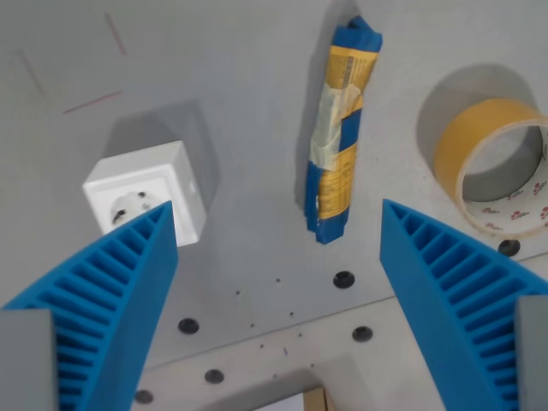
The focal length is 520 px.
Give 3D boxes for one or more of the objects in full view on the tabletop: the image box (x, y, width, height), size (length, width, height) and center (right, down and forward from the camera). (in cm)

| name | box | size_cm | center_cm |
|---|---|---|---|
| blue yellow wrapped bar | [304, 16, 79, 228] | [15.1, 3.3, 3.7] | [4.3, -4.9, 36.2] |
| white power socket | [83, 141, 123, 106] | [6.6, 6.3, 4.8] | [-8.8, -0.6, 37.2] |

